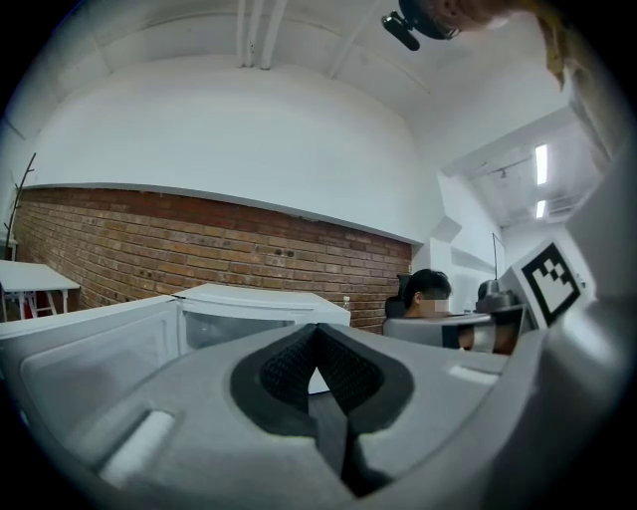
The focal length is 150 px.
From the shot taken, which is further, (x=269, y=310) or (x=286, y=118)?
(x=286, y=118)

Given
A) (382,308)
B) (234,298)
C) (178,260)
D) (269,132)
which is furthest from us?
(382,308)

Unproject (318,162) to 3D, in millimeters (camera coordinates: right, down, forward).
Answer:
(3, -546, 827)

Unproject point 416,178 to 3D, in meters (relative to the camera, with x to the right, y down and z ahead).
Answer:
(0.928, -0.705, 1.191)

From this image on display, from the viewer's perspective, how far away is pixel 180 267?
2.086 feet

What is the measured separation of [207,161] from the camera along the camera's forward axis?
605 millimetres

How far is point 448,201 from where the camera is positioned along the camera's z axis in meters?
1.035

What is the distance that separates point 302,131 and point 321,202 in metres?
0.515

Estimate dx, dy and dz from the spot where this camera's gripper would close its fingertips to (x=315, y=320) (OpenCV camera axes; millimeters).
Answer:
(-17, 115, 246)

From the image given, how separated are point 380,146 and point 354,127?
268mm

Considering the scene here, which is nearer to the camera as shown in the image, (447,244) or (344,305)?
(344,305)

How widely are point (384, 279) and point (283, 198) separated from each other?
90.8cm

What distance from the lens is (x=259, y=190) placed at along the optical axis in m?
0.694

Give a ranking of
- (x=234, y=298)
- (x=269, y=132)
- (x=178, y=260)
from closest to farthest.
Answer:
(x=234, y=298) → (x=178, y=260) → (x=269, y=132)

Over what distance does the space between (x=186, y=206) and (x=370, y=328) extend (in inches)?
56.33

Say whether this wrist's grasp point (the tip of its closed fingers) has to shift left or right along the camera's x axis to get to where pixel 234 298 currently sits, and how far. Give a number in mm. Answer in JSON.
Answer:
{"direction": "left", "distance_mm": 216}

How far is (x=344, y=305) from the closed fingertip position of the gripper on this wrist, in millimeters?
759

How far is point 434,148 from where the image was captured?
1105 mm

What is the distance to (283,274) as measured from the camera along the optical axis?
830 mm

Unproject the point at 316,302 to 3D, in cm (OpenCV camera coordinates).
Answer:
(-0.8, 14.9, 43.9)

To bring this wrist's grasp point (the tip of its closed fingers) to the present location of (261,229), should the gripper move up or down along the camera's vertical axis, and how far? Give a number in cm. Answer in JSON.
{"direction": "up", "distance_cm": 18.6}

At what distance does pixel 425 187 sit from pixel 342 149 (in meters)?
0.875

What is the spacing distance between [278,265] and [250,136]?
2.517 feet

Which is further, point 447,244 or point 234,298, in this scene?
point 447,244

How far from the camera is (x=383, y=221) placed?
37.84 inches

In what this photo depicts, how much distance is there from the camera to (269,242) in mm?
818

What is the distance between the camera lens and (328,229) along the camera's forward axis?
954 millimetres
